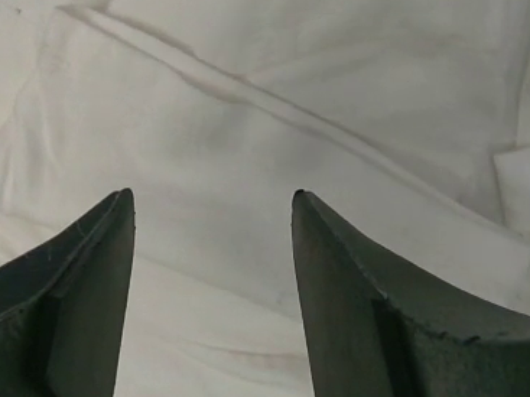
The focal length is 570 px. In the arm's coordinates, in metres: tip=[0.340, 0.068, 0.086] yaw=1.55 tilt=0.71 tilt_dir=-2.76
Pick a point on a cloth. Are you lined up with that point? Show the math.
Cloth: pixel (325, 35)
Going straight down, the gripper lands at: (276, 140)
Gap right in the picture ~ 0.017 m
Gap up in the picture ~ 0.040 m
Picture right, in the arm's axes = (cos(yaw), sin(yaw)) = (cos(1.55), sin(1.55)) = (0.021, 1.000)
Picture up, in the arm's axes = (-sin(yaw), cos(yaw)) = (-1.000, 0.021)
Move = gap right * picture right + gap up * picture up = 0.017 * (0.021, 1.000) + 0.040 * (-1.000, 0.021) = (-0.040, 0.018) m
New position = tip + move = (0.340, 0.068) + (-0.040, 0.018) = (0.300, 0.086) m
Distance to move = sqrt((-0.040)**2 + 0.018**2) = 0.044 m
Lined up (within 0.02 m)? 0.044 >= 0.02, so no
